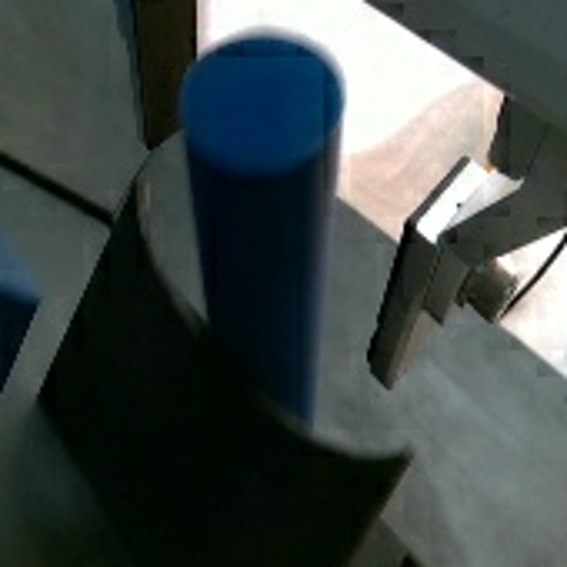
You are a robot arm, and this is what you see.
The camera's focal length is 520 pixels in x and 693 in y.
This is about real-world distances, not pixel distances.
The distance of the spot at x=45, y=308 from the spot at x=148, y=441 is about 12 cm.
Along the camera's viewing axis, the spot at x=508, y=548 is 35 cm out.
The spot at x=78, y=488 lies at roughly 17 cm from the camera.
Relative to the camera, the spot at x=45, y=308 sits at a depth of 26 cm.
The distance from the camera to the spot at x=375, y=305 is 47 cm.
